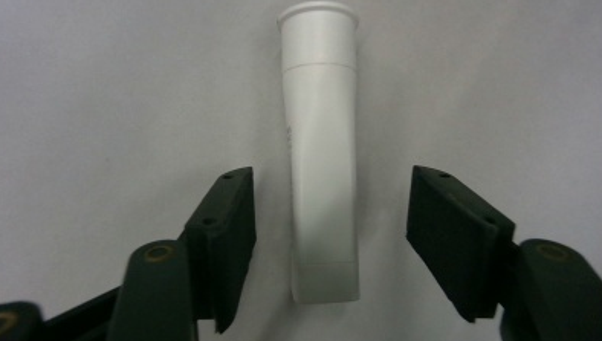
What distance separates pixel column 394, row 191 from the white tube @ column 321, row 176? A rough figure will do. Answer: about 4 centimetres
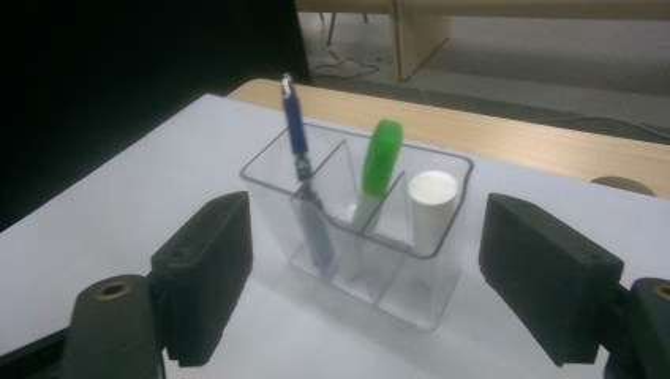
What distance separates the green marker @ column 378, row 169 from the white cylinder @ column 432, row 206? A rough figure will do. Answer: about 3 centimetres
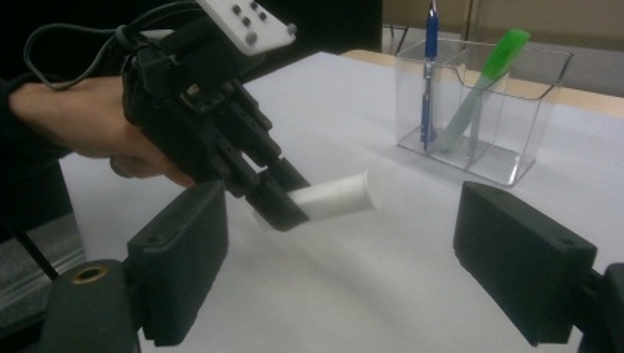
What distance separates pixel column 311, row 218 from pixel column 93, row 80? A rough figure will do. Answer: about 17 centimetres
